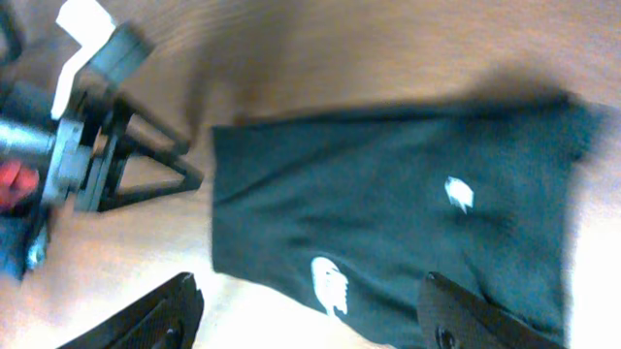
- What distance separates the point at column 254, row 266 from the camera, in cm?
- 29.6 cm
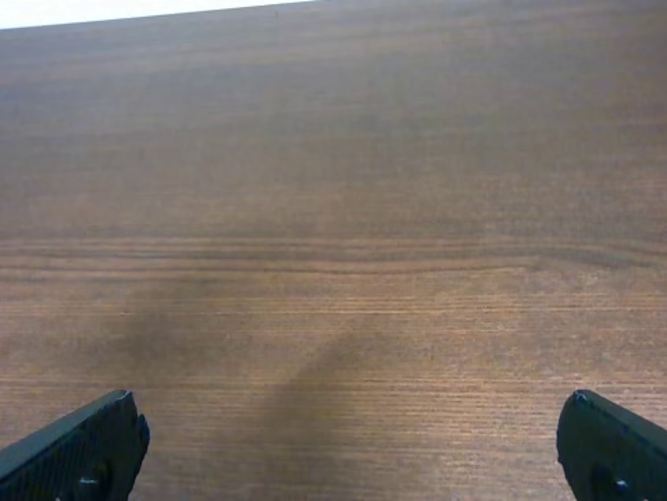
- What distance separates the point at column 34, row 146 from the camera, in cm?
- 40.4 cm
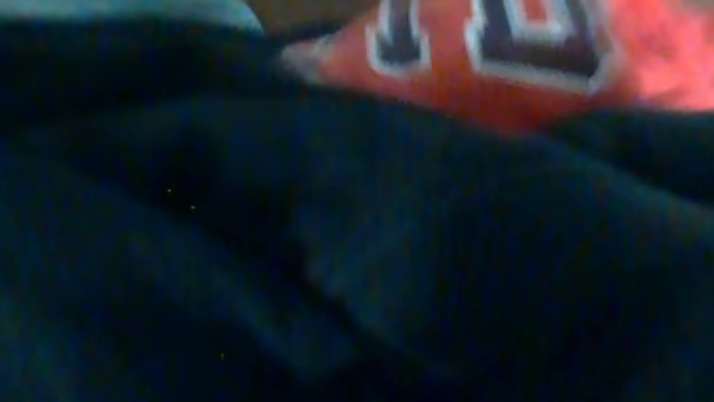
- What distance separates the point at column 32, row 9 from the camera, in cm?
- 23.0 cm
